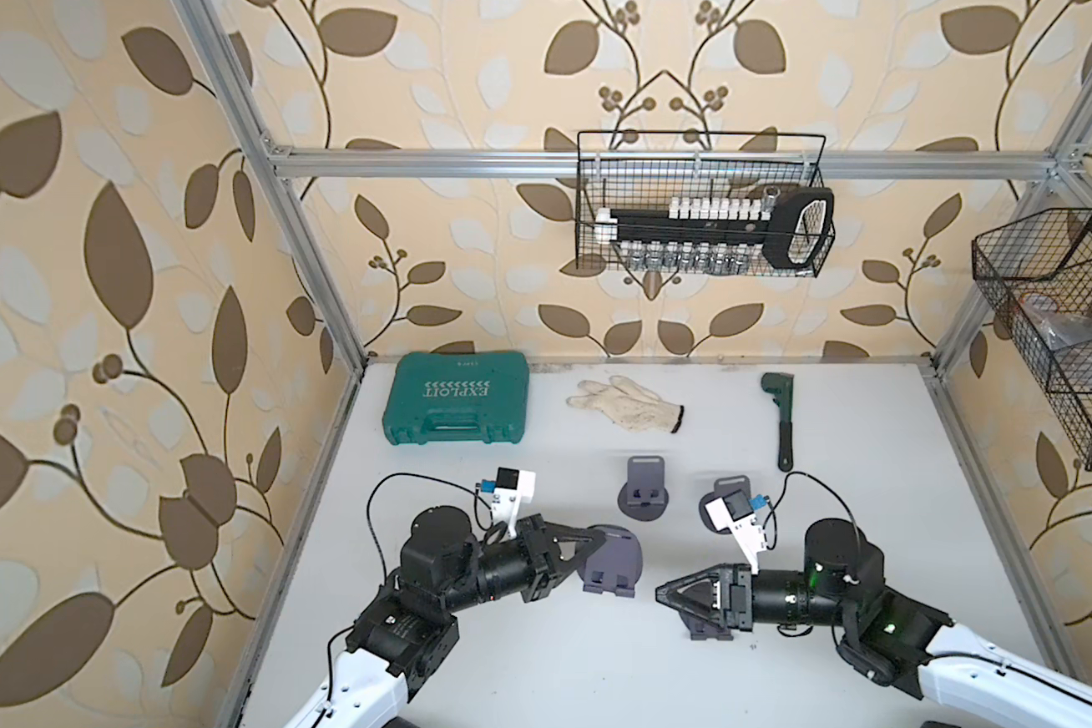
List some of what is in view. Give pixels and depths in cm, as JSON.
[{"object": "grey phone stand", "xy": [737, 487], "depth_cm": 95.7}, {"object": "grey phone stand", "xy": [616, 566], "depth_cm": 70.1}, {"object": "green plastic tool case", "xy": [460, 396], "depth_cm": 110.3}, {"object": "socket bit set holder", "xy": [786, 228], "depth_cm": 83.8}, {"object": "green black handled tool", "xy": [782, 385], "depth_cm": 116.7}, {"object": "plastic bag in basket", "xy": [1083, 345], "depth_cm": 70.5}]
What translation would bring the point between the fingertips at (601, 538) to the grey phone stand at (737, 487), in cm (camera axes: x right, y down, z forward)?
20.8, -3.5, 23.8
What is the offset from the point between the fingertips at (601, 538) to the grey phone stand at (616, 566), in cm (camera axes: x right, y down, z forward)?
1.7, 2.8, -1.8
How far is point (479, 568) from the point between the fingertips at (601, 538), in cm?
15.1
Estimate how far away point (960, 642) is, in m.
0.55
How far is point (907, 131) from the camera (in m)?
0.91
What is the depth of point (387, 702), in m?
0.53
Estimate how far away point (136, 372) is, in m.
0.71
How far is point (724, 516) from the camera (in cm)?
67.6
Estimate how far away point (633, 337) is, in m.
1.23
